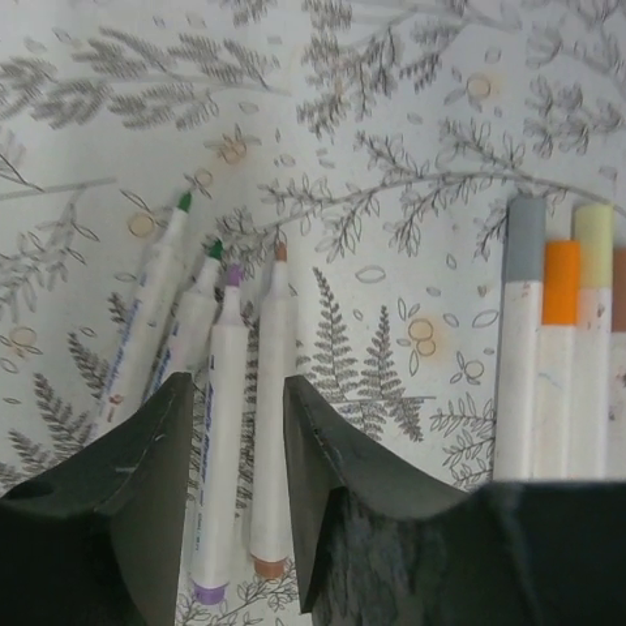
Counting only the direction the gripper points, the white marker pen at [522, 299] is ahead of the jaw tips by 5 centimeters.
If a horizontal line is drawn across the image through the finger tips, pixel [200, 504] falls below it.
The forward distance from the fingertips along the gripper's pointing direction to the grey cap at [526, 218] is 8 centimeters.
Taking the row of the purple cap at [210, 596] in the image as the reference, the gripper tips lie above it.
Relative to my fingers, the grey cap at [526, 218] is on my right.
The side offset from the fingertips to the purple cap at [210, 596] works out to 1 centimeter to the left.
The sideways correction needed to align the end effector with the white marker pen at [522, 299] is 10 centimeters to the right.
